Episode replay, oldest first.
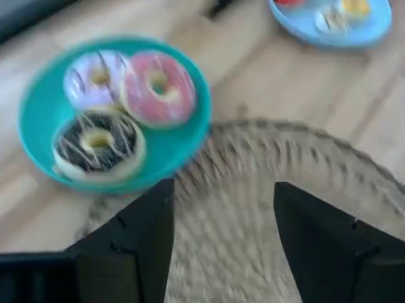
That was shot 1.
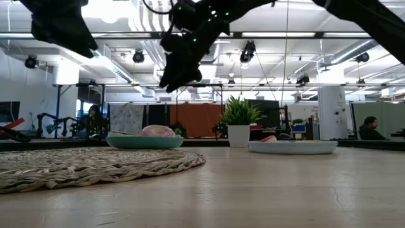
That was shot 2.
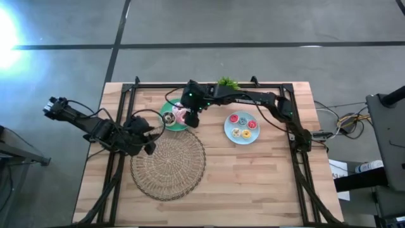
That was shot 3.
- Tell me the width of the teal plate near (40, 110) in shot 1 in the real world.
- ~7.9 in
